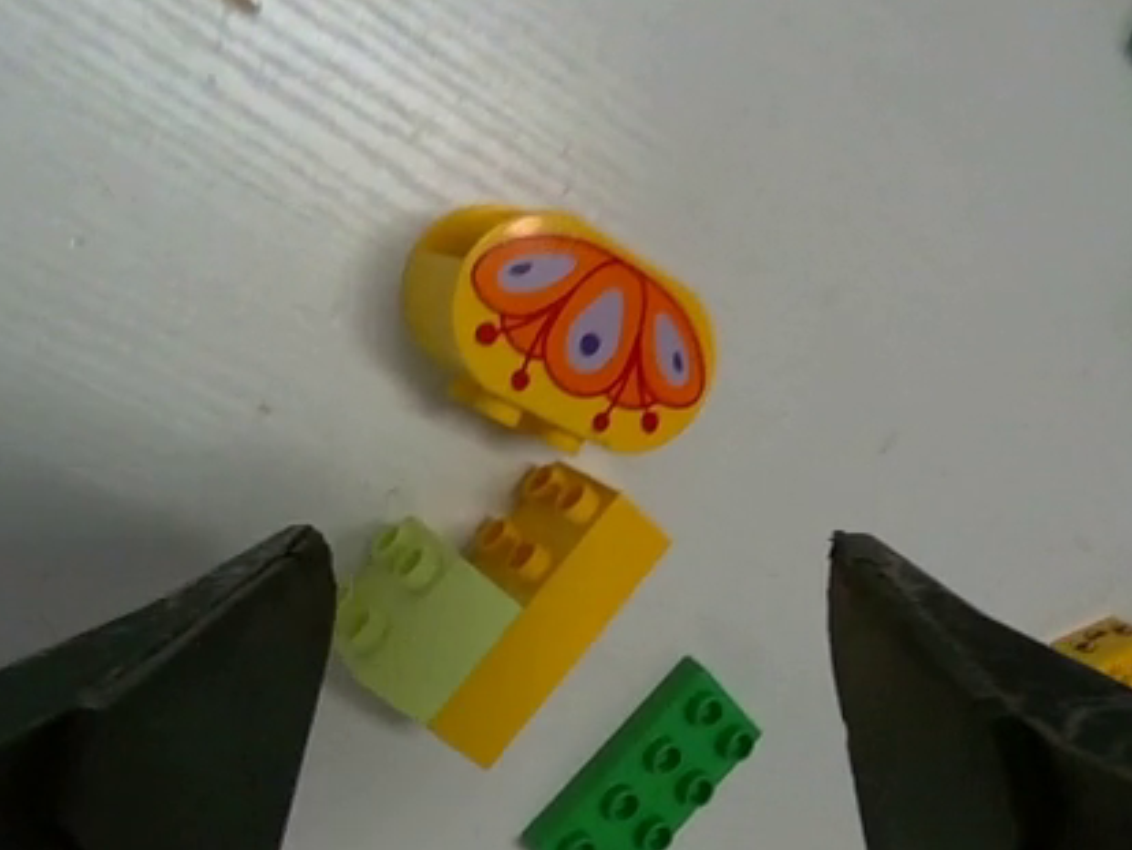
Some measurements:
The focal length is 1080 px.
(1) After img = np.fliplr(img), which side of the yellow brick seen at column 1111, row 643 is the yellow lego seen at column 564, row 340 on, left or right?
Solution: Right.
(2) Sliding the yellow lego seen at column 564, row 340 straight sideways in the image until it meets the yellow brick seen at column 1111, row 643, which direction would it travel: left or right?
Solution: Right.
